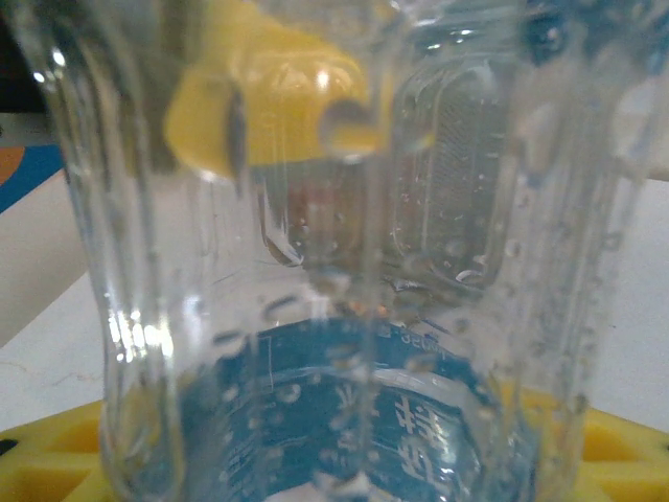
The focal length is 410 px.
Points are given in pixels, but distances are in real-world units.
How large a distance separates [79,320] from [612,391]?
2.169 feet

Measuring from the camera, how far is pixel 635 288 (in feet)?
1.359

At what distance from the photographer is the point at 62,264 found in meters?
0.691

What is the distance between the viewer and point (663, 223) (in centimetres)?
45.5

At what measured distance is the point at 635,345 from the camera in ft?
1.240

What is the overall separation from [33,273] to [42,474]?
75.1 centimetres

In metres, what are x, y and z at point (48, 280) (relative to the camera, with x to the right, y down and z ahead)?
(-0.476, 0.050, 0.682)

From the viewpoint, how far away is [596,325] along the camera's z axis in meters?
0.400

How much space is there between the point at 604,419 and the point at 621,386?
368 mm

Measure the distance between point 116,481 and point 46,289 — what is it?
2.528 feet

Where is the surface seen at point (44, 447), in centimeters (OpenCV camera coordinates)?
(-4.4, 3.0, 6.2)

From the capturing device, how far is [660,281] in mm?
412

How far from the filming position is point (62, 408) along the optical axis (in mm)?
498

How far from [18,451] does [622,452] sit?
91 mm

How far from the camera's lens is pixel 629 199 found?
48.4 cm

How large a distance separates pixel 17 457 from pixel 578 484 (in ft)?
0.265

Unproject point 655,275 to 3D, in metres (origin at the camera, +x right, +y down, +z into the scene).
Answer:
(0.332, 0.025, 0.417)

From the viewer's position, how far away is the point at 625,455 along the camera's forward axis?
6.1cm
